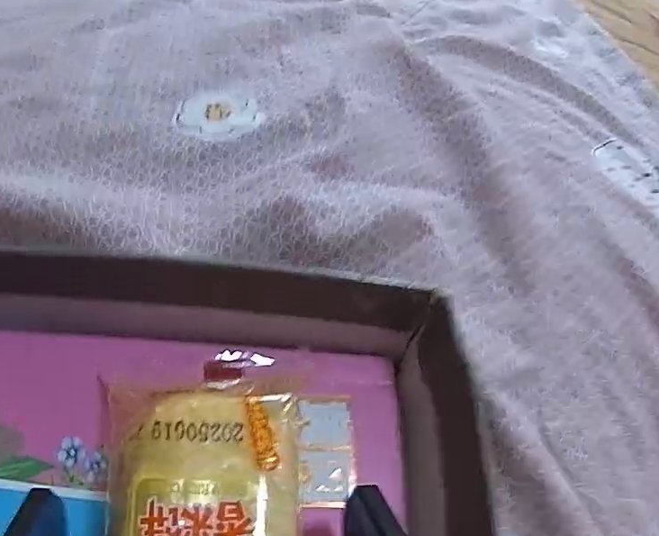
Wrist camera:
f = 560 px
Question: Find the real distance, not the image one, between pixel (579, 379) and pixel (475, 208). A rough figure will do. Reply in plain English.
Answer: Taking depth into account, pixel (579, 379) and pixel (475, 208) are 0.08 m apart.

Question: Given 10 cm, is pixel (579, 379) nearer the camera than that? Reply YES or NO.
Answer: NO

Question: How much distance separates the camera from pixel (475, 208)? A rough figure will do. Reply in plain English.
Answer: Pixel (475, 208) sits 0.22 m from the camera.

